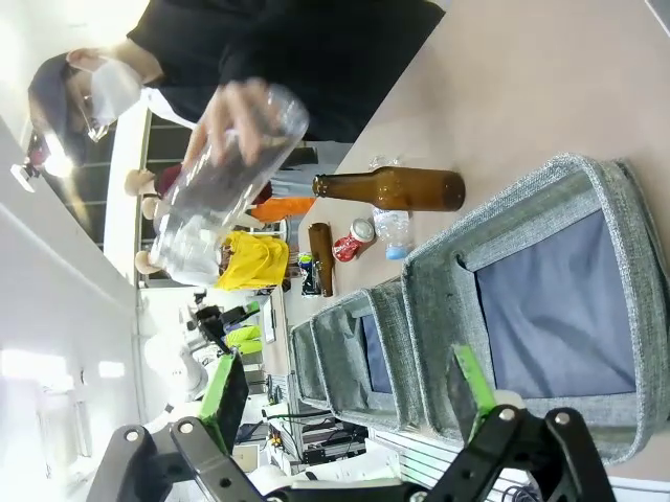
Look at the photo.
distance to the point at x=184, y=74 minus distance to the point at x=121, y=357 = -348 centimeters
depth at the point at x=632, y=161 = 24 centimeters
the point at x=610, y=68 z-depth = 24 centimeters
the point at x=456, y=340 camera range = 45 centimeters
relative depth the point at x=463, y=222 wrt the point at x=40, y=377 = -170 centimeters
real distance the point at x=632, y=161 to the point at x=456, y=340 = 30 centimeters
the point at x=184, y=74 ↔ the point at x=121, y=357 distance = 451 centimeters
